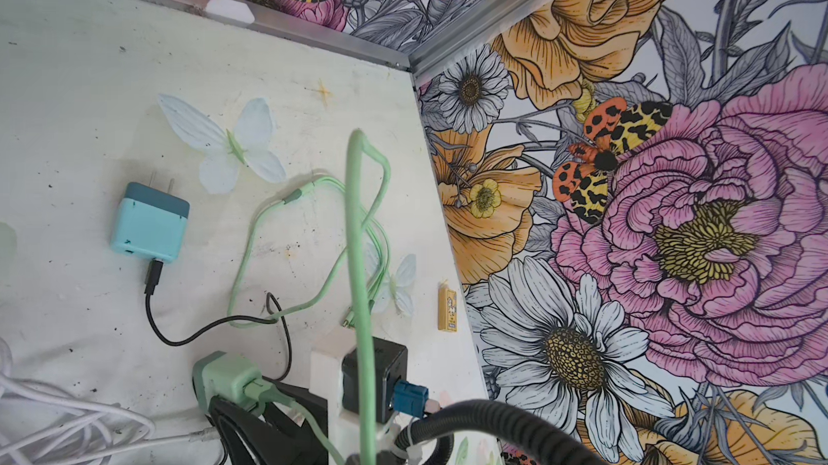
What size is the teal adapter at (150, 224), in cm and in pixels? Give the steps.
Physical size: about 4.6 cm
Edges: (143, 257), (158, 191)
Size in the image = sqrt((158 - 143)^2 + (257 - 191)^2) = 68 px
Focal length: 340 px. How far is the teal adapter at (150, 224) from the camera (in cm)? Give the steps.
Distance from the camera = focal length * physical size / size in the image = 340 * 4.6 / 68 = 23.0 cm
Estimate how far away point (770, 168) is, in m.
0.377
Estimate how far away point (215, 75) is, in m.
0.318
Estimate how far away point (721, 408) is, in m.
0.454
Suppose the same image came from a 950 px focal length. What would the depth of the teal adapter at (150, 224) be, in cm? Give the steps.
Distance from the camera = focal length * physical size / size in the image = 950 * 4.6 / 68 = 64.3 cm
